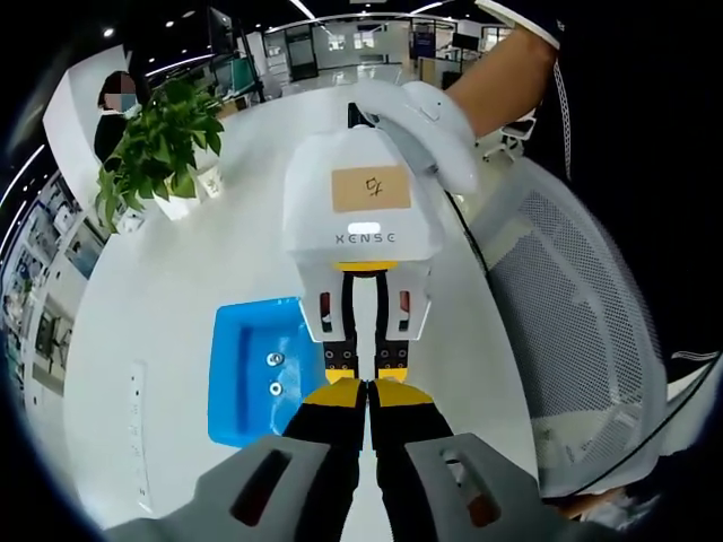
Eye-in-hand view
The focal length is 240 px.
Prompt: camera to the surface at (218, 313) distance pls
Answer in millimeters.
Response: 253

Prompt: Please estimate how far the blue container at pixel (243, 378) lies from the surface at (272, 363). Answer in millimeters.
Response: 49

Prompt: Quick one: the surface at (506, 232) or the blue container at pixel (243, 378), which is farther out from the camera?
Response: surface at (506, 232)

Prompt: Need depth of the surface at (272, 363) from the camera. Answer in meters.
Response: 0.264

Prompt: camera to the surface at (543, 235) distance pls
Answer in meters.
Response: 0.258

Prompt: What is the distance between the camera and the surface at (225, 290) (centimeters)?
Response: 33.7

